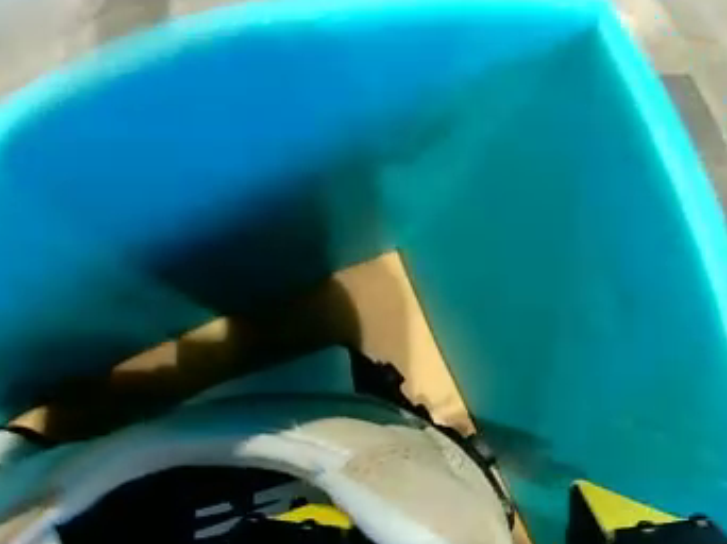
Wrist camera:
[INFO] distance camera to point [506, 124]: 8.8 cm
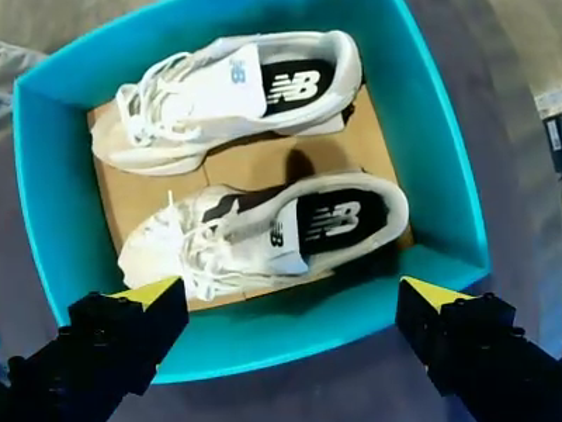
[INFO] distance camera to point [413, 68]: 21.0 cm
